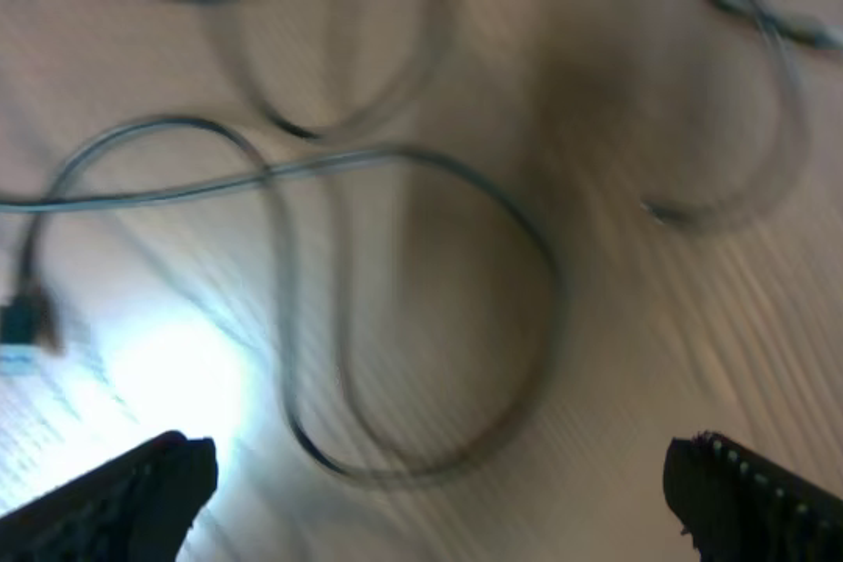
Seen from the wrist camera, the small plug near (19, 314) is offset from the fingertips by one hundred eighty-nine millimetres left.
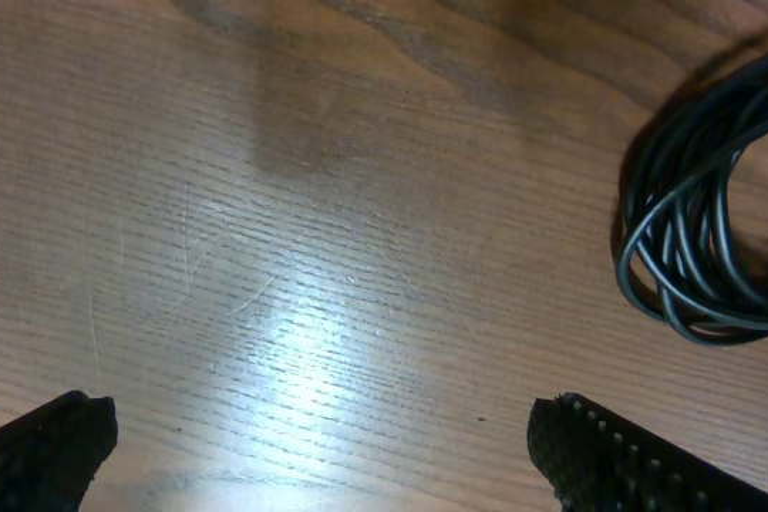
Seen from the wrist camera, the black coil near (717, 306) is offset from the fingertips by one hundred thirty-four millimetres right.
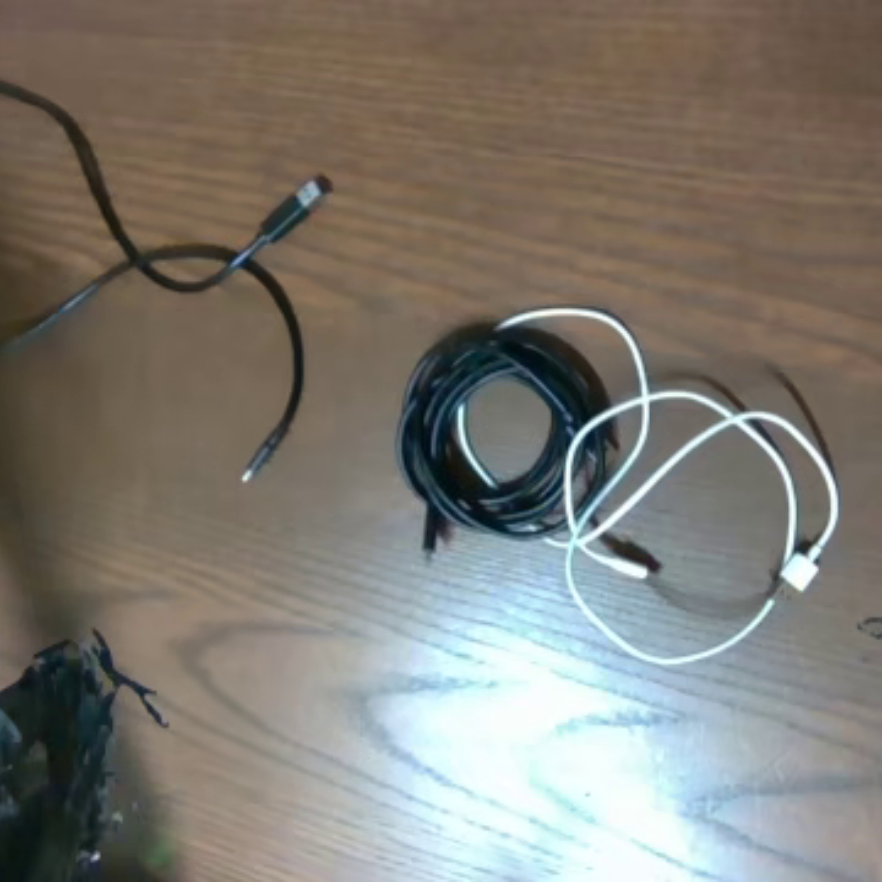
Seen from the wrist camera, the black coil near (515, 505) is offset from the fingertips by fifteen millimetres right.
